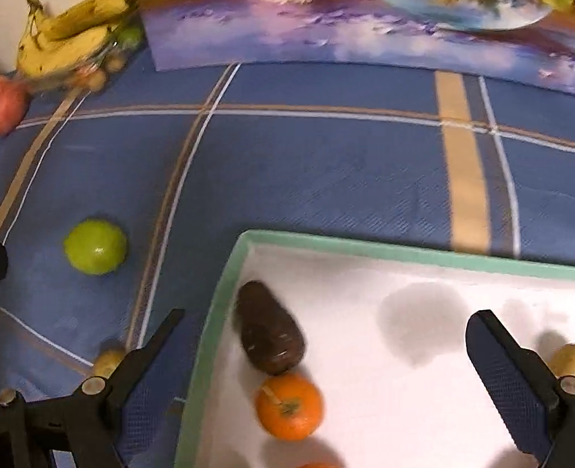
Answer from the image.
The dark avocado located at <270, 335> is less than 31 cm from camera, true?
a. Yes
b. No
a
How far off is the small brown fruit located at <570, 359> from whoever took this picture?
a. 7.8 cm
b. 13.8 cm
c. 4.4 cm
b
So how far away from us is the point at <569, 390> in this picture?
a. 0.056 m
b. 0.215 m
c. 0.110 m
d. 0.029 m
a
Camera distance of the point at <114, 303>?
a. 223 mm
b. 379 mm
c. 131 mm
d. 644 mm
a
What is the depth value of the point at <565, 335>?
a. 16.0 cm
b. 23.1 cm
a
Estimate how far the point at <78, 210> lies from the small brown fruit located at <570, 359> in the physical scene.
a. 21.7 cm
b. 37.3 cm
b
